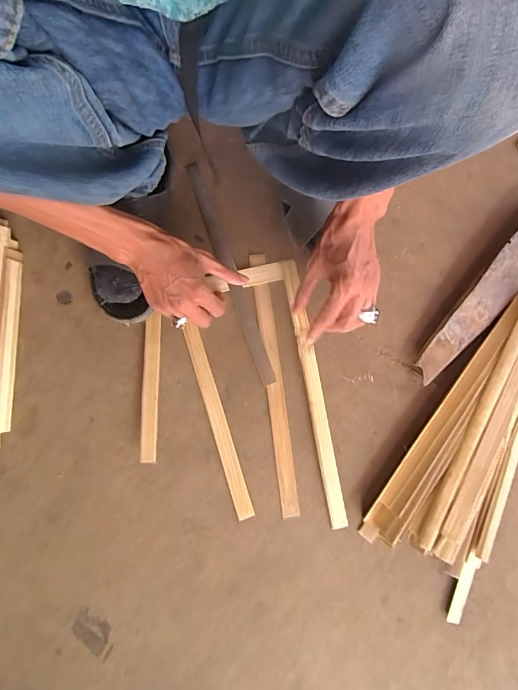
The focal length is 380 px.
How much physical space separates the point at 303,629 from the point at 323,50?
1.829ft

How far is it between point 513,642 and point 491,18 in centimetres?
60.6

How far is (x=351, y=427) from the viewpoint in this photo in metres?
0.499

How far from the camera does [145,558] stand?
0.487 m

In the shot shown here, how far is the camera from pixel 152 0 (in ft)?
0.858

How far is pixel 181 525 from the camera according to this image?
0.487 meters

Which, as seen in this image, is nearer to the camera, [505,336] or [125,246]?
[125,246]

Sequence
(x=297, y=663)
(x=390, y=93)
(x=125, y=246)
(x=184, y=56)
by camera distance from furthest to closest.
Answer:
(x=297, y=663)
(x=125, y=246)
(x=184, y=56)
(x=390, y=93)

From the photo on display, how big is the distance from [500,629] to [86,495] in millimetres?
518

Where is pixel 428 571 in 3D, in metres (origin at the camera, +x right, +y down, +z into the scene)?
(0.201, 0.267, 0.470)

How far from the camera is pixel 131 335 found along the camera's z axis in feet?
1.714

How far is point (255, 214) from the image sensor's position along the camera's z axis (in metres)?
0.560

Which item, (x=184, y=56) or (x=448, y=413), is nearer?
(x=184, y=56)

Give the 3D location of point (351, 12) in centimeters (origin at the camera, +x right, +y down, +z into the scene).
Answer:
(3.9, -14.1, 15.1)

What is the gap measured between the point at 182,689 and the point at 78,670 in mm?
122

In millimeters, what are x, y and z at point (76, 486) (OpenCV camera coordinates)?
(-227, 174, 499)

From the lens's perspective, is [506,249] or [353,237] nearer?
[353,237]

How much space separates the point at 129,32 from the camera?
27.7 cm

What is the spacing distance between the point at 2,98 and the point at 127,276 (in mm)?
310

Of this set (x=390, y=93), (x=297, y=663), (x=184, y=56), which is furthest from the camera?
(x=297, y=663)

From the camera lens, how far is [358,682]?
463 mm

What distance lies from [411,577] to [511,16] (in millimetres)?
531

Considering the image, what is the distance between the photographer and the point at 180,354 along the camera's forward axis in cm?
51.4
